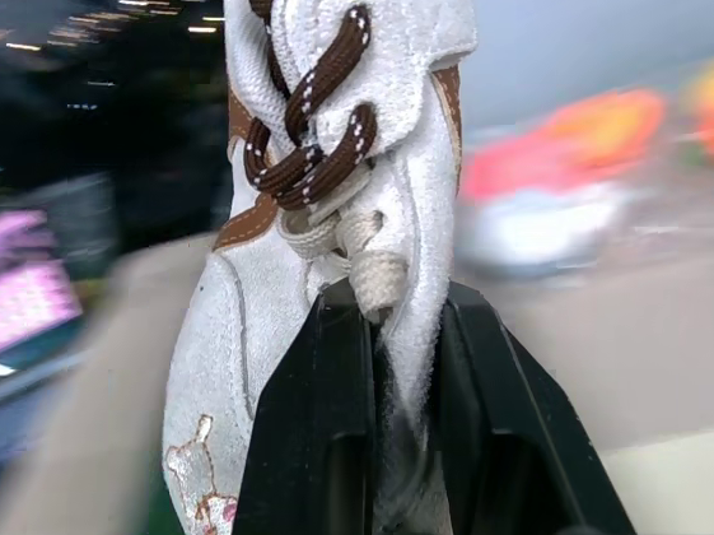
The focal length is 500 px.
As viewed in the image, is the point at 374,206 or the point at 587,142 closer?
the point at 374,206

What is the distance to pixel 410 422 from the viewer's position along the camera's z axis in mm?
73

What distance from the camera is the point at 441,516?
7.8 centimetres

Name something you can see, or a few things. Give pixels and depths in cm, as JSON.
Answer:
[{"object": "shoe", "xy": [327, 204], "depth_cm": 8.3}]

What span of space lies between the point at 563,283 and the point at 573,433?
300 mm

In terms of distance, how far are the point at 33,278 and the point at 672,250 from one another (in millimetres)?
702

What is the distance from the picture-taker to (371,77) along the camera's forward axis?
0.257 ft

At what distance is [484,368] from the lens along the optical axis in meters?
0.065

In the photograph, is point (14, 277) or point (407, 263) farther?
point (14, 277)

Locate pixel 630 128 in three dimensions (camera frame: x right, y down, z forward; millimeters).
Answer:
(234, -120, 427)

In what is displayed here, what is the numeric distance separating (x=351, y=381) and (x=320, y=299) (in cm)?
2.0

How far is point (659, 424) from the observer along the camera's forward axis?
0.255 metres

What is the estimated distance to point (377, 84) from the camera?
0.078m

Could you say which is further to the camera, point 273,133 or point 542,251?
point 542,251

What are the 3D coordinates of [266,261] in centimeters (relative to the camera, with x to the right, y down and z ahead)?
(-2.0, -0.1, 10.9)

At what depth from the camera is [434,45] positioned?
8.0 cm

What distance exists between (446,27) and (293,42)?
25 millimetres

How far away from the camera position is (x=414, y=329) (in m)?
0.073
